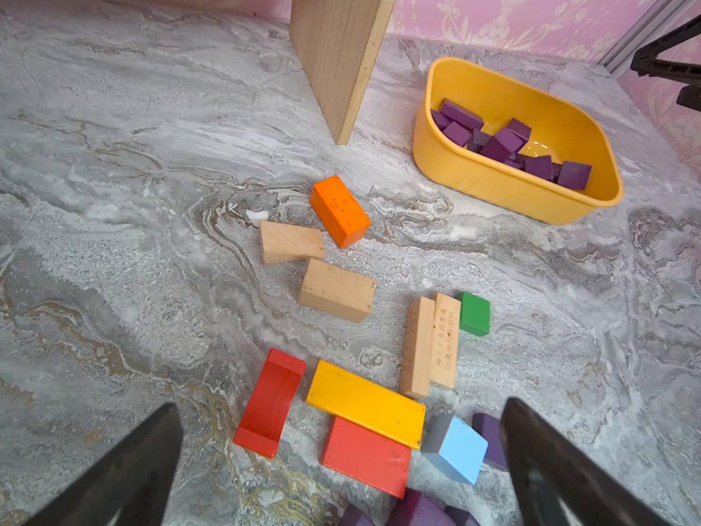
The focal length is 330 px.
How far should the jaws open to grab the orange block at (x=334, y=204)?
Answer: 0.037m
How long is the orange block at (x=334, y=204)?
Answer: 0.064m
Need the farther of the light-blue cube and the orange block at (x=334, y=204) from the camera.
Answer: the orange block
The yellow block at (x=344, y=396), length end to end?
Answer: 0.089m
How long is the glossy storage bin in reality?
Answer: 0.250m
